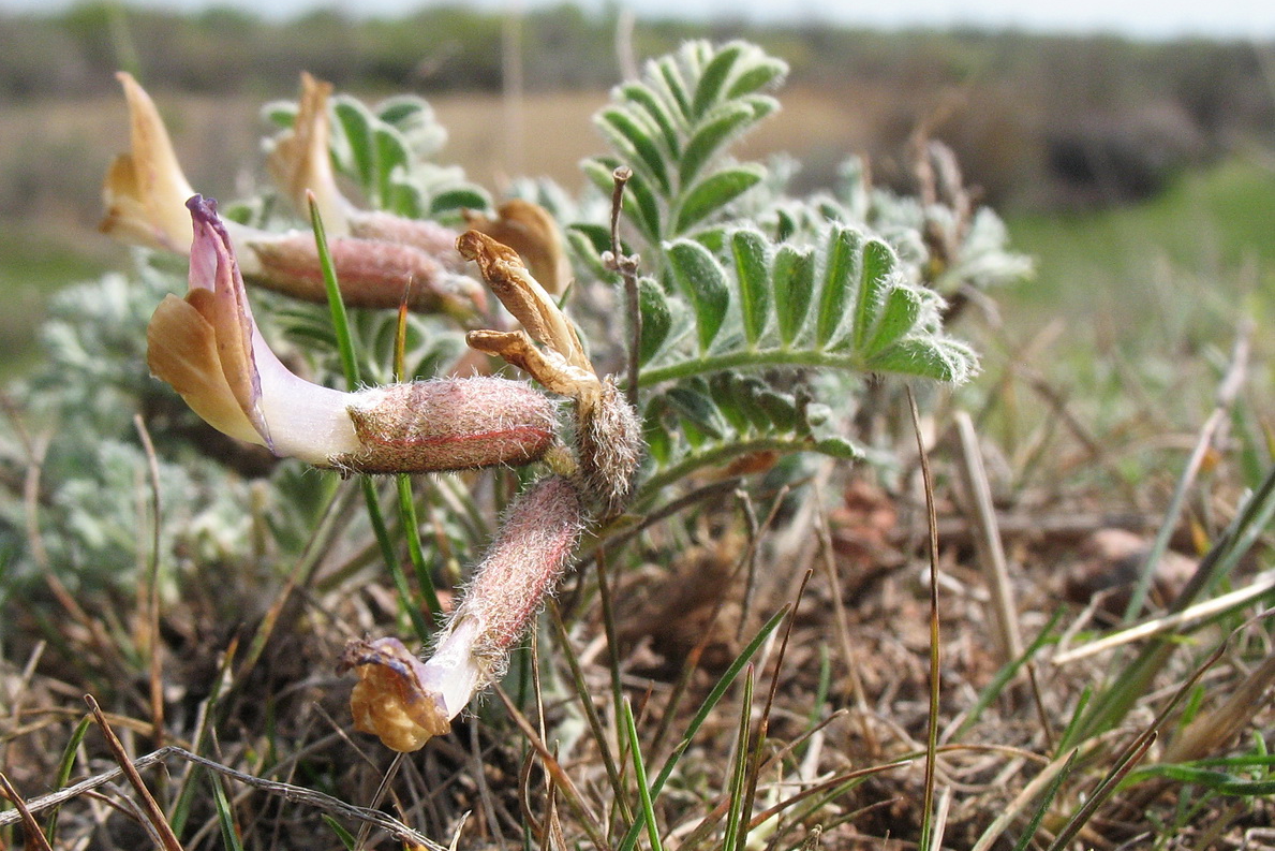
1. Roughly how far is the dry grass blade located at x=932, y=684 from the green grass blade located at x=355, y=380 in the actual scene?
39 mm
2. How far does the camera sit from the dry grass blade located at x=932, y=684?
Approximately 82 mm.
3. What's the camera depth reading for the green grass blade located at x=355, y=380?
Roughly 86 mm from the viewpoint.
